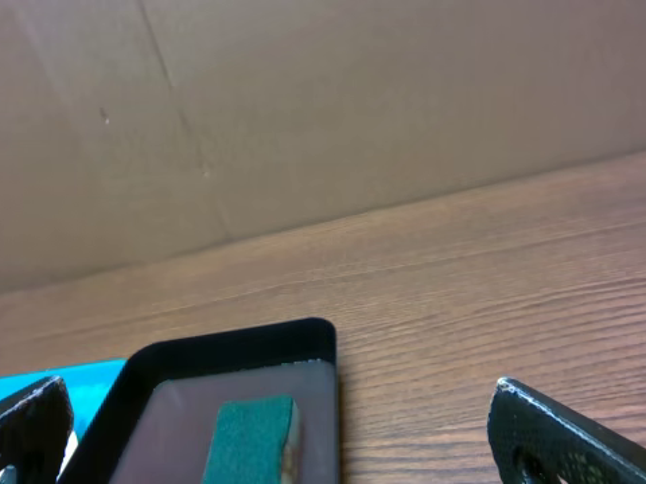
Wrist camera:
How far is the spot at pixel 358,371 from where the picture was taken? -> It's about 14.0 inches away.
Between the spot at pixel 22,184 and the spot at pixel 540,340, which is further from where the shot was taken? -> The spot at pixel 22,184 is the more distant one.
I'm trying to figure out how much farther back the spot at pixel 69,330 is than the spot at pixel 303,390. Any idea? -> 7.0 inches, approximately.
What's the straight distance from the spot at pixel 22,184 over to the spot at pixel 303,390? -> It comes to 21.3 inches.
Give the depth of the spot at pixel 401,195 relative to the camera. -> Depth: 24.5 inches.
How distant is the spot at pixel 540,340 from the spot at pixel 401,195? -> It's about 12.5 inches.
From this vantage point, how far off is the spot at pixel 24,348? -> The camera is 19.9 inches from the spot at pixel 24,348.
